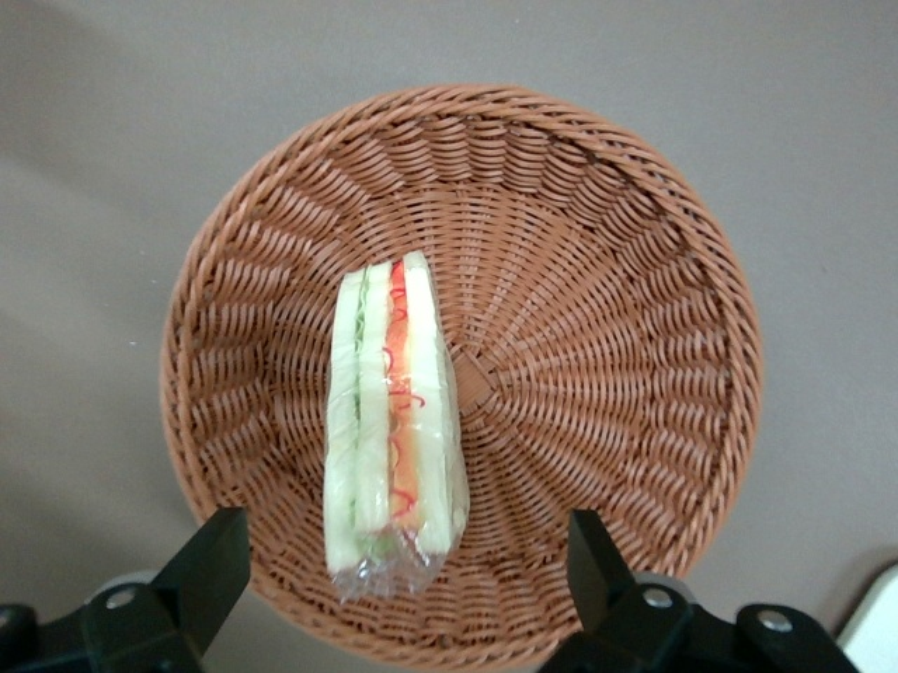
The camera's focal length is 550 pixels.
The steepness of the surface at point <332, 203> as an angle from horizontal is 63 degrees.
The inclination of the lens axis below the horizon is 83 degrees.
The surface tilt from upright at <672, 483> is 25 degrees.
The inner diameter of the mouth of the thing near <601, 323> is 27 cm.
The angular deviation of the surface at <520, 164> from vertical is 27 degrees.
